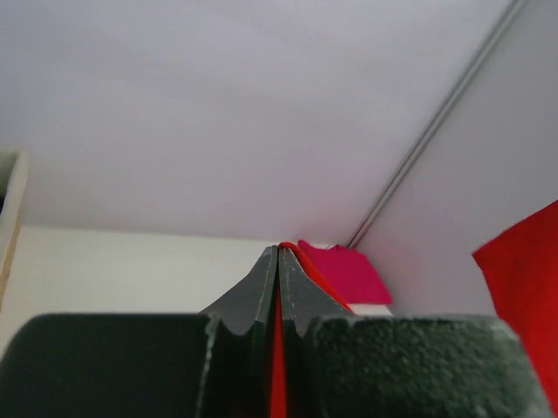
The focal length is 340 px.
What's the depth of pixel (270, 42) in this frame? 65.7 centimeters.
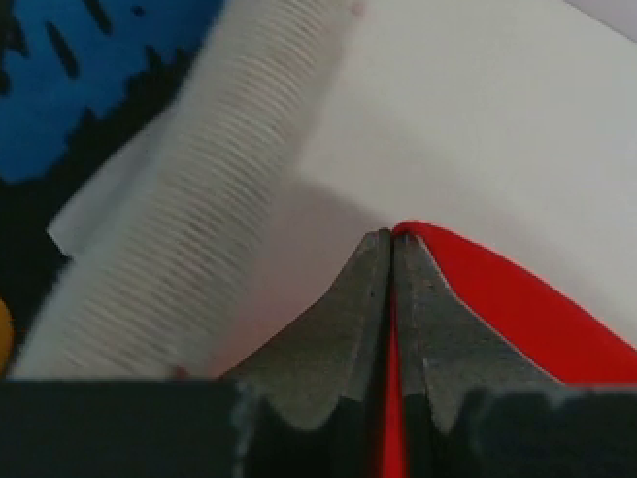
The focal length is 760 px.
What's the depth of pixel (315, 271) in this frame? 27.1 centimeters.
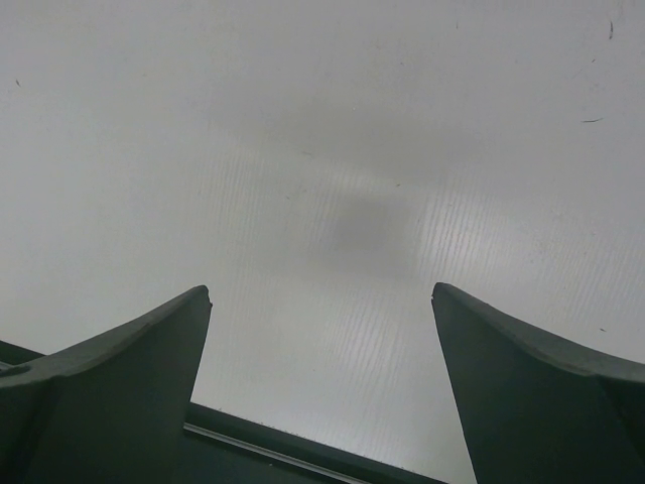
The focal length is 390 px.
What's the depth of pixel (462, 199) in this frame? 33.4 centimeters.
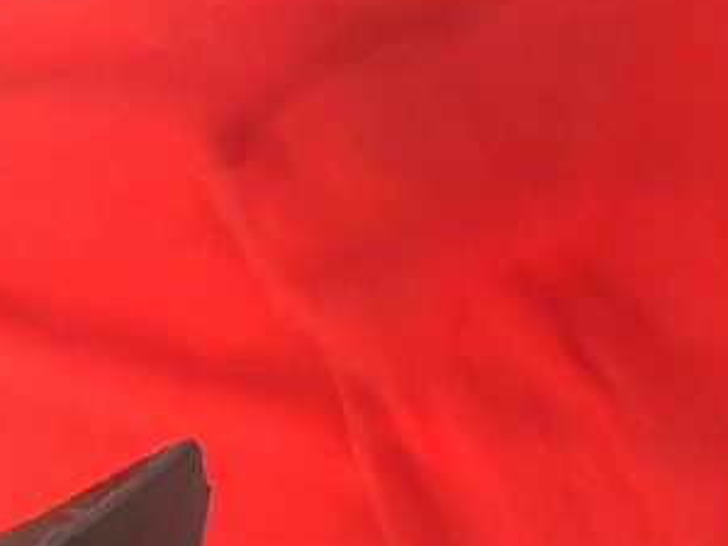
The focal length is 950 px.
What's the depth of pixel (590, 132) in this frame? 22.8 centimeters.
